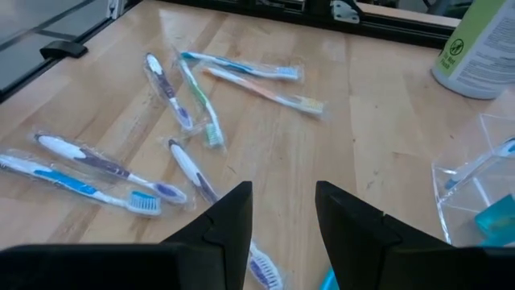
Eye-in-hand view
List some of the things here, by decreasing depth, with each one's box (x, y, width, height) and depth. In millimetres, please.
blue toothbrush: [181, 52, 120, 29]; 382 mm
green and white canister: [431, 0, 84, 99]; 366 mm
purple toothbrush: [146, 53, 47, 78]; 360 mm
green toothbrush: [179, 59, 46, 88]; 294 mm
purple toothbrush: [35, 134, 152, 71]; 260 mm
clear plastic container: [432, 114, 83, 132]; 252 mm
teal plastic object: [475, 194, 40, 52]; 232 mm
blue toothbrush: [0, 155, 161, 61]; 224 mm
purple toothbrush: [168, 139, 115, 151]; 196 mm

